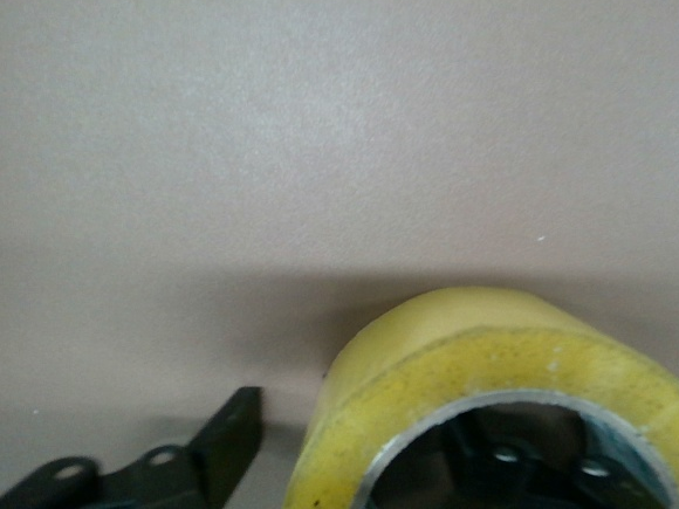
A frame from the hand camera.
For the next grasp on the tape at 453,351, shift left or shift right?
Right
